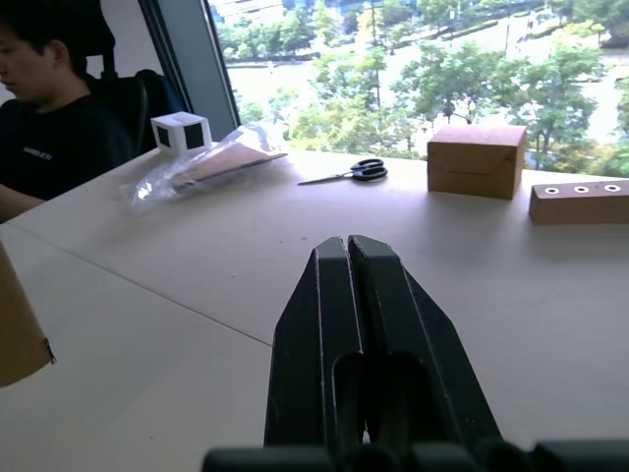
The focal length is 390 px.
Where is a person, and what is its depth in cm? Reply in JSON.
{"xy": [59, 108], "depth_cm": 86.3}
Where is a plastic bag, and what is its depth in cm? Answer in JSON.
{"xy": [216, 162], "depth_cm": 60.3}
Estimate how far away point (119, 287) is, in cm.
44.4
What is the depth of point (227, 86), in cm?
106.9
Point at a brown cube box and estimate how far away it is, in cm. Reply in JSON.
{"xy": [475, 160], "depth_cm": 42.5}
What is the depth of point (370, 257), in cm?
7.7
